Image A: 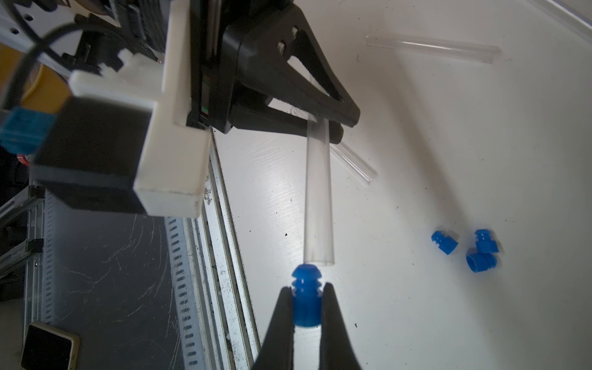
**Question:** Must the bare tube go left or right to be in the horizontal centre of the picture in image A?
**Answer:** left

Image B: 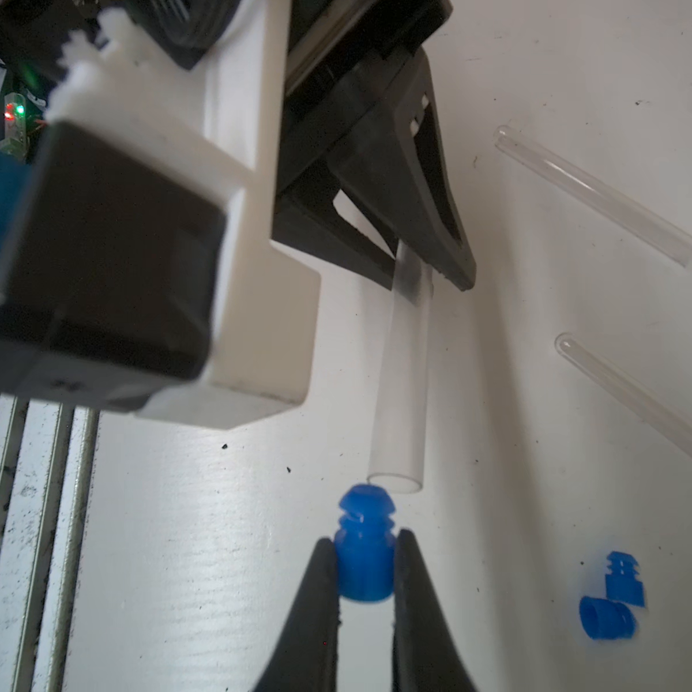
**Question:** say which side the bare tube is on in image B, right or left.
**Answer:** right

